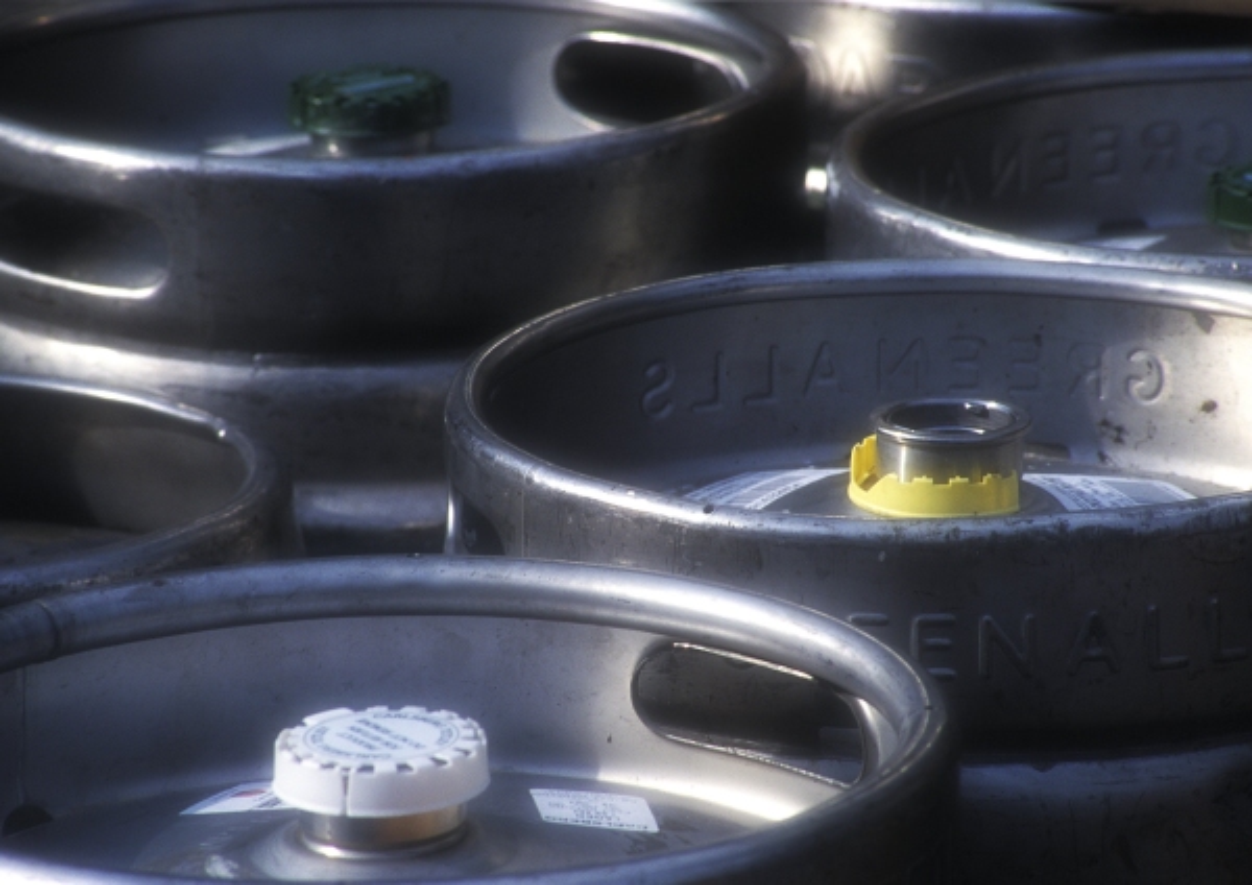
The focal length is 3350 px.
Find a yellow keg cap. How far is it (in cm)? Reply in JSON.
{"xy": [940, 460], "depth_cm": 118.7}
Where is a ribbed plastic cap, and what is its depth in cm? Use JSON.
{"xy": [380, 762], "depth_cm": 97.1}
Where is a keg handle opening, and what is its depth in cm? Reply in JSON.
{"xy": [639, 78], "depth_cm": 173.2}
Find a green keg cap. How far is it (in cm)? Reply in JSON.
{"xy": [370, 103], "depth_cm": 160.8}
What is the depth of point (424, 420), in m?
1.442
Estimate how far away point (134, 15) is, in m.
1.737
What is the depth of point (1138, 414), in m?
1.339
